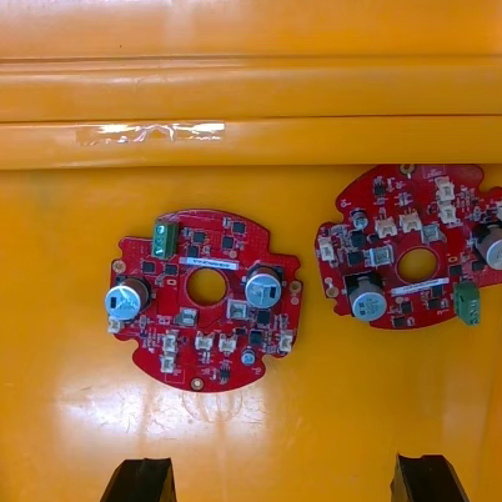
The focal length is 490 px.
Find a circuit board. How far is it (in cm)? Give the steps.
Pixel: (171, 337)
Opposite edges: (110, 288), (298, 312)
Apparent size = √((298 − 110)² + (312 − 288)²) = 190 px
True size ≈ 8.7 cm
Depth = focal length × true size ÷ apparent size = 490 × 8.7 ÷ 190 = 22.4 cm
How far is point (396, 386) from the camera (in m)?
0.262
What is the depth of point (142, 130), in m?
0.156
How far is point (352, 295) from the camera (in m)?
0.223
